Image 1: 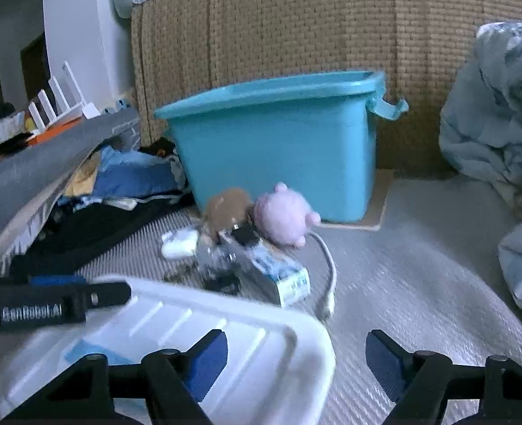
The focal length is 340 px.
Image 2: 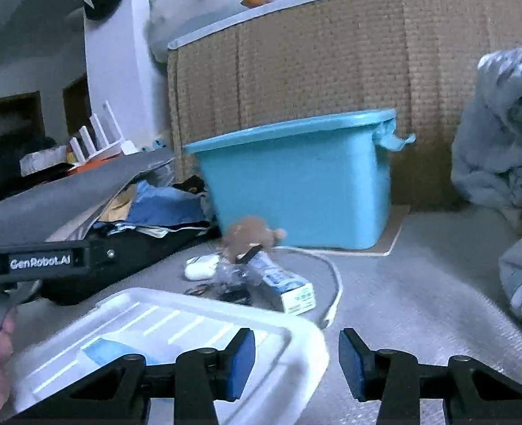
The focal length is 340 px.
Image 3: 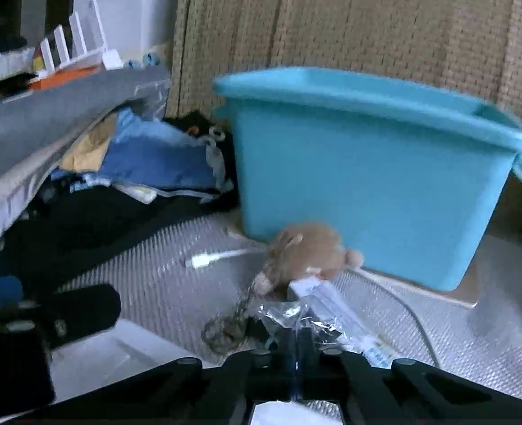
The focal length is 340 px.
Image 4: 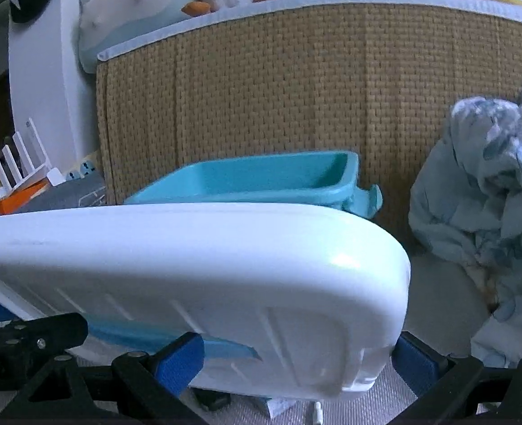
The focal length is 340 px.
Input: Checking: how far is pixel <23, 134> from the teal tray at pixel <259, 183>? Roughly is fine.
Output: ~666 mm
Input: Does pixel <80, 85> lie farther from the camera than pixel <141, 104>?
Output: yes
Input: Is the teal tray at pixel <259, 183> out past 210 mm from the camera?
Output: yes
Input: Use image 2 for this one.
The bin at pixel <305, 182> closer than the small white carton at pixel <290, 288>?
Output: no
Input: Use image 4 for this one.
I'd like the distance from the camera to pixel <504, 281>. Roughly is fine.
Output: ~290 mm
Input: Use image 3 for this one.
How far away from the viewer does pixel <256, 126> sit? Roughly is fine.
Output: ~261 mm
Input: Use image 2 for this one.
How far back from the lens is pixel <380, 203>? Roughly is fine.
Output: ~394 mm
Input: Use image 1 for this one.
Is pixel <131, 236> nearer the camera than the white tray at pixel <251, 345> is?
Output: no
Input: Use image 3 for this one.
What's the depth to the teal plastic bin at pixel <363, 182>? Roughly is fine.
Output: ~242 mm
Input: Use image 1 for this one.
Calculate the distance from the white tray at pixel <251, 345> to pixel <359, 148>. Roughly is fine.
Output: ~217 mm
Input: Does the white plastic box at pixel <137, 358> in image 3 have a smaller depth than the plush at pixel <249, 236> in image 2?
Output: yes
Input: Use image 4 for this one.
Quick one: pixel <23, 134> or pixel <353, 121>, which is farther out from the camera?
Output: pixel <23, 134>
